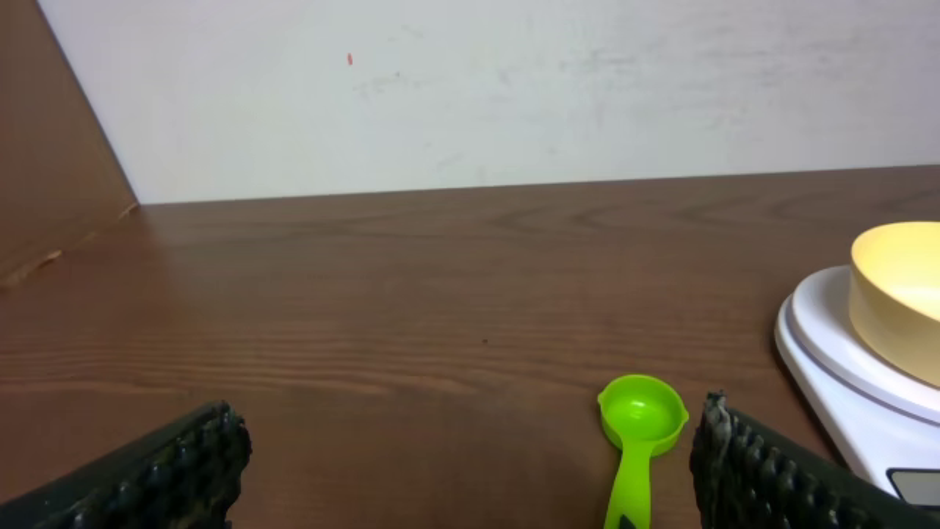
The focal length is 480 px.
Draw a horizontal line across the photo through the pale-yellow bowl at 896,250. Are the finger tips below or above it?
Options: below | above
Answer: below
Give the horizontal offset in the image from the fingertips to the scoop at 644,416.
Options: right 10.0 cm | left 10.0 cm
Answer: right 10.0 cm
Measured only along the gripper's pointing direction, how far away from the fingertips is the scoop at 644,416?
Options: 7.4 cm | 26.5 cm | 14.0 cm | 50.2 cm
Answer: 14.0 cm
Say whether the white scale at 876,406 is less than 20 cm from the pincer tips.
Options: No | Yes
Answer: No
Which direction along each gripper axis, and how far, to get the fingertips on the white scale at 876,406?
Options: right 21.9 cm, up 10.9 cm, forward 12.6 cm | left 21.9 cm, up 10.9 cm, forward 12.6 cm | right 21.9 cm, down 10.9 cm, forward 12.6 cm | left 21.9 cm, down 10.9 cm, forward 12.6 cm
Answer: right 21.9 cm, down 10.9 cm, forward 12.6 cm
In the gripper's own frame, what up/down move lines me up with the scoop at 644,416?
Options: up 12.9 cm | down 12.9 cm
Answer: down 12.9 cm
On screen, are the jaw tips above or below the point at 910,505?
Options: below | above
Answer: above
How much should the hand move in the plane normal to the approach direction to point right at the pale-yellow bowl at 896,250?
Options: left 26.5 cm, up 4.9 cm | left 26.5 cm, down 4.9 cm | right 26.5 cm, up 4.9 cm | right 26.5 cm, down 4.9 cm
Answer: right 26.5 cm, down 4.9 cm
